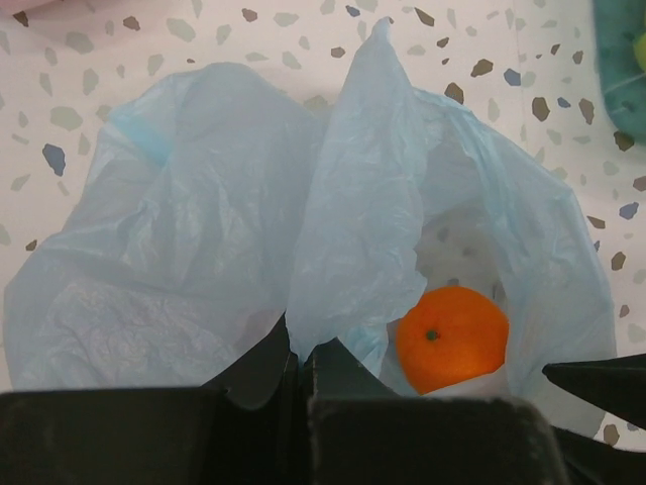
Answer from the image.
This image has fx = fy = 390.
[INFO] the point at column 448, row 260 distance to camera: 0.297 meters
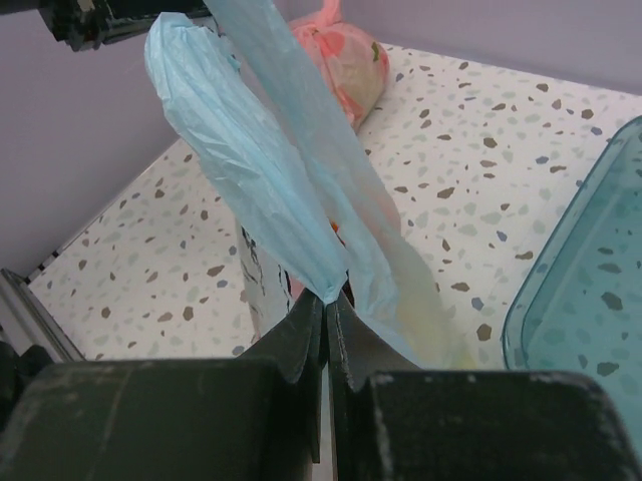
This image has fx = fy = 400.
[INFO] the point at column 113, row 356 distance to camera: 0.512 meters
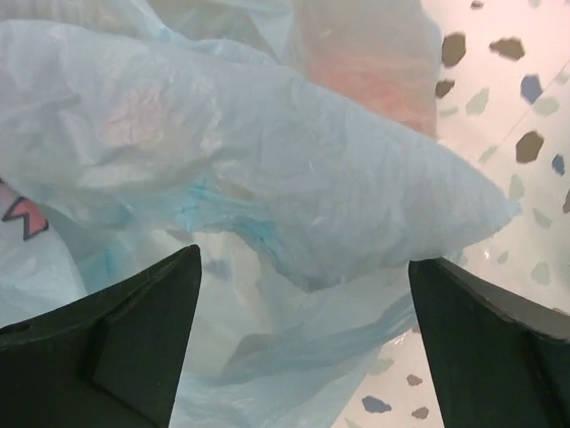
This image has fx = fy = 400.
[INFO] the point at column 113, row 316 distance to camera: 0.086 meters
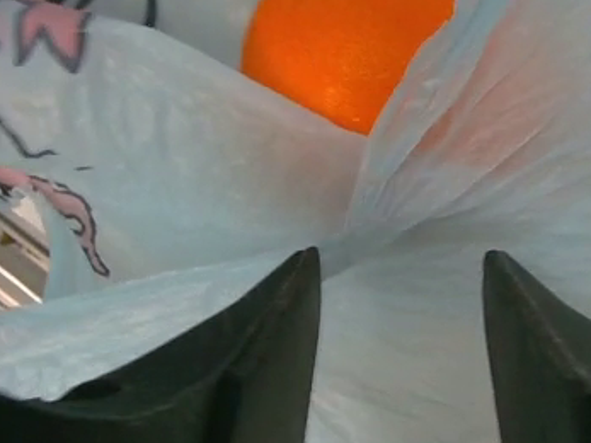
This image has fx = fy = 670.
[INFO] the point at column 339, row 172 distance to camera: 0.156 meters
